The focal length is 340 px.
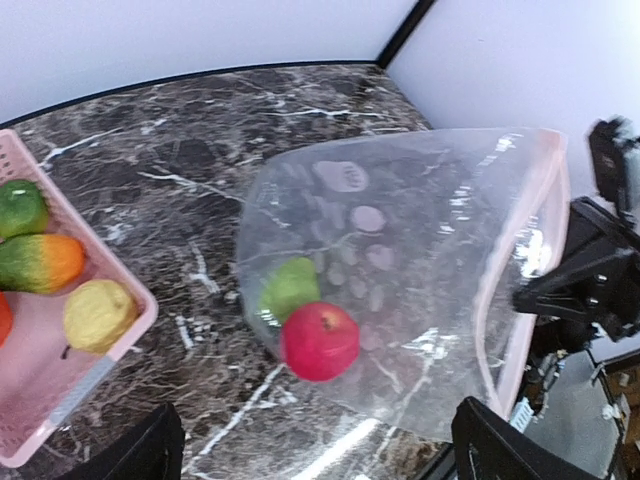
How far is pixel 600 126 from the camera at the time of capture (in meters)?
0.138

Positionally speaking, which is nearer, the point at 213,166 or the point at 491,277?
the point at 491,277

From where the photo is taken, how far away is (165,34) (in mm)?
445

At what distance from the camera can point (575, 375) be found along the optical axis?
0.589m

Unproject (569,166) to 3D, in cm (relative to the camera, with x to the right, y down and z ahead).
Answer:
(56.1, -16.3, 58.8)

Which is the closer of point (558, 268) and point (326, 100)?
point (558, 268)

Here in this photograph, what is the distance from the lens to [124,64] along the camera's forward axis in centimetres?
44.6

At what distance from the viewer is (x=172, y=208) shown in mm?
408

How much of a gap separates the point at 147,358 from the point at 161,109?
36.3 cm

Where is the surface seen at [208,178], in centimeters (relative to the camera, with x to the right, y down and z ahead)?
(-14.0, -8.6, 44.8)

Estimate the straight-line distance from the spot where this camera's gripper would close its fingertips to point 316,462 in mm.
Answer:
313

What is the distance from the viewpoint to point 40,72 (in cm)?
34.9

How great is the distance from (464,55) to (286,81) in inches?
17.49

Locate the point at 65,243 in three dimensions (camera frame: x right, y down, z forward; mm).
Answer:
(-251, 2, 288)

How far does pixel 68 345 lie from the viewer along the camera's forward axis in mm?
282

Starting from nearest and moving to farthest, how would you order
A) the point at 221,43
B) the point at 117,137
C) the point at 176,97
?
the point at 117,137
the point at 176,97
the point at 221,43

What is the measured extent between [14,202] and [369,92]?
0.692 metres

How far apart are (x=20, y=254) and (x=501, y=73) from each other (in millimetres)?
905

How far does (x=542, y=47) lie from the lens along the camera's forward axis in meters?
0.534

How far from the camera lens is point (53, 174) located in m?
0.355

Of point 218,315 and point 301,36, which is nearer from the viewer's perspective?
point 218,315

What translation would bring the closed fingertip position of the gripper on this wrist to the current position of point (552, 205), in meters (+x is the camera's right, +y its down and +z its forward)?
(0.135, -0.074, 0.069)

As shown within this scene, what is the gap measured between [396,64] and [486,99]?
11.03 inches

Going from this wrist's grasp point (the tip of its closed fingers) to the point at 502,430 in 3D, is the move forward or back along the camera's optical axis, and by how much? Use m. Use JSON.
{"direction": "back", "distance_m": 0.025}

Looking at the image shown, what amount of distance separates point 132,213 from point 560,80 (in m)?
0.817

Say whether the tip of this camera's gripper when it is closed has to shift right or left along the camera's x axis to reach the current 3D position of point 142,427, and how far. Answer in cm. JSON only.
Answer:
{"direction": "left", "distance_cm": 4.7}

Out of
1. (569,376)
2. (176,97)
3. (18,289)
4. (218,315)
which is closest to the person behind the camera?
(18,289)
